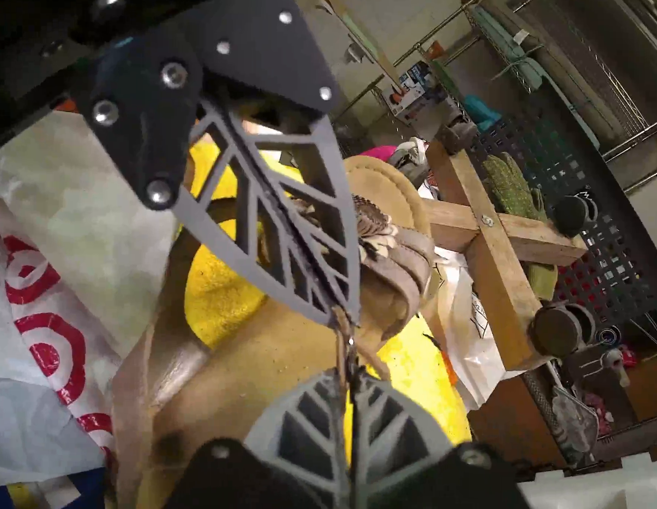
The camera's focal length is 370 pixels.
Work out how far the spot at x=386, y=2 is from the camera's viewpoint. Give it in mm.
2714 millimetres
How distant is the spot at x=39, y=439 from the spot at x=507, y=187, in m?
0.554 metres
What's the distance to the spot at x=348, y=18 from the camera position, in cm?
186.3 centimetres
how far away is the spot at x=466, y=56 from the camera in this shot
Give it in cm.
228.4 centimetres
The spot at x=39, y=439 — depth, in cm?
11.9 centimetres
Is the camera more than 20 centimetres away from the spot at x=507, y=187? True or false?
true
